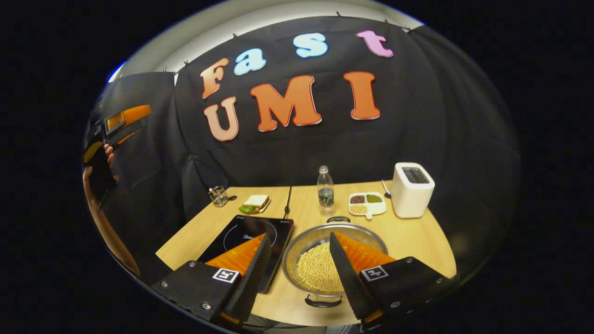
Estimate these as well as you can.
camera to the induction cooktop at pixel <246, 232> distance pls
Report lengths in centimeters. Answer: 42.9 centimeters
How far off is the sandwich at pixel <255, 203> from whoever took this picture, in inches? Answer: 24.3 inches
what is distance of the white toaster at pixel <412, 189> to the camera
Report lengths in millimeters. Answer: 371 millimeters
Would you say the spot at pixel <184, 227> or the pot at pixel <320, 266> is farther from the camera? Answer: The spot at pixel <184, 227>
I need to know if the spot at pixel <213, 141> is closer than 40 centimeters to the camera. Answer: No
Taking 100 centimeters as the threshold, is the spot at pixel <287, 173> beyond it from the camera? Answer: No
